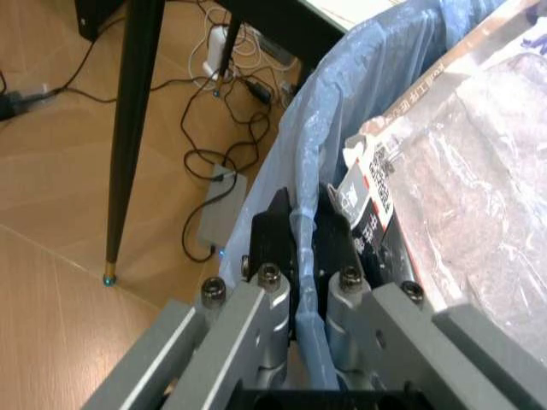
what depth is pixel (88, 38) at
Estimated at 114.7 centimetres.
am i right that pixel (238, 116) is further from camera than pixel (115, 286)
Yep.
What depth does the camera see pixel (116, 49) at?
It's 118.3 centimetres away.
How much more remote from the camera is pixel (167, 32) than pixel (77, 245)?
About 54.2 centimetres further away.
